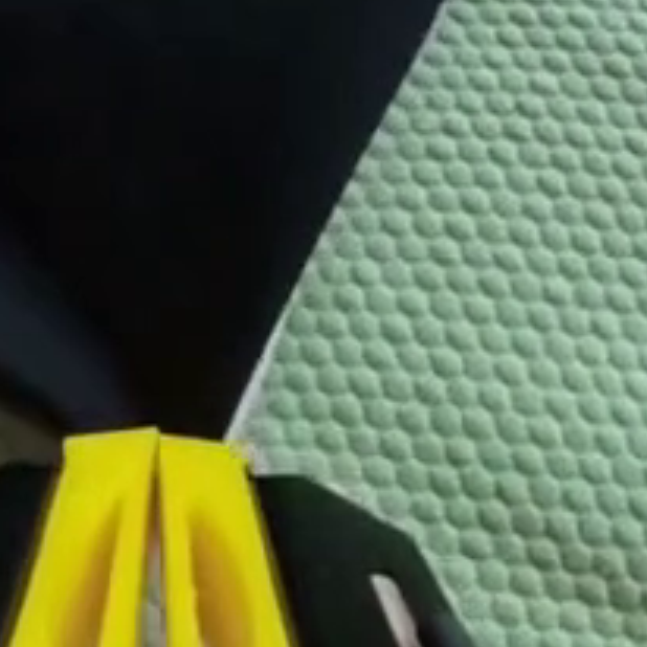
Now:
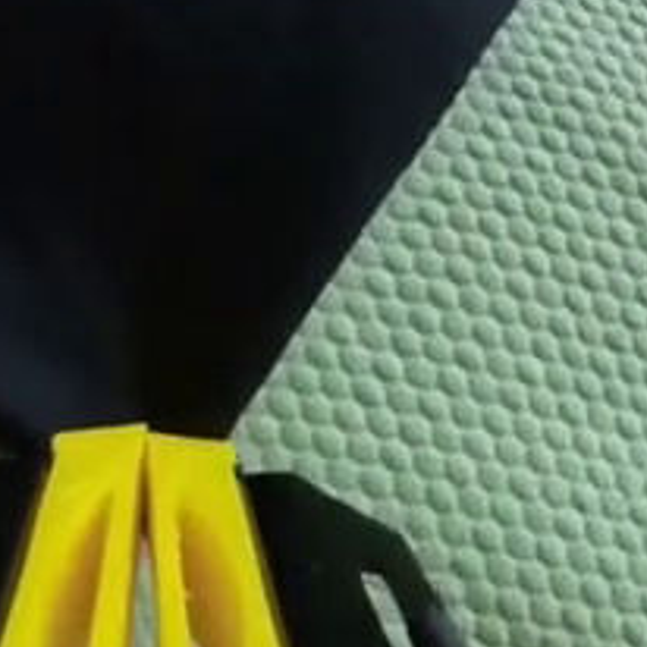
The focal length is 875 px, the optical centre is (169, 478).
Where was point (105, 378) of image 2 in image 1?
[124, 361]
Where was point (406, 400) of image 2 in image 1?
[434, 334]
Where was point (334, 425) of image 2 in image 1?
[366, 366]
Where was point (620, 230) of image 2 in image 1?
[636, 141]
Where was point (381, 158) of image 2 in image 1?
[362, 109]
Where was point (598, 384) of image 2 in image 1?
[628, 296]
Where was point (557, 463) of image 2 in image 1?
[593, 379]
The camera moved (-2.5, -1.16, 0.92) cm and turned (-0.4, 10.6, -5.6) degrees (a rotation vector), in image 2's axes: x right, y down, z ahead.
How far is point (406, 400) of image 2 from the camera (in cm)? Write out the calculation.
Same point in image 1: (434, 334)
Lens distortion: too large to triangulate
Depth by eye: about 18.2 cm
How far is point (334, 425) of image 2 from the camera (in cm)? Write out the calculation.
Same point in image 1: (366, 366)
Lens distortion: small
Without the rotation = (366, 366) rotated by (0.4, -10.6, 5.6) degrees = (211, 374)
Shift in x = 211 - 334 = -123 px
Pixels from centre = 211 - 169 = 42 px
Depth = (focal length * move right - pixels from centre * move ahead) / shift = (875 * (-2.5) - 42 * 0.92) / (-123) = (-2187.5 - 38.64) / (-123) = -2226.14 / (-123) = 18.1 cm
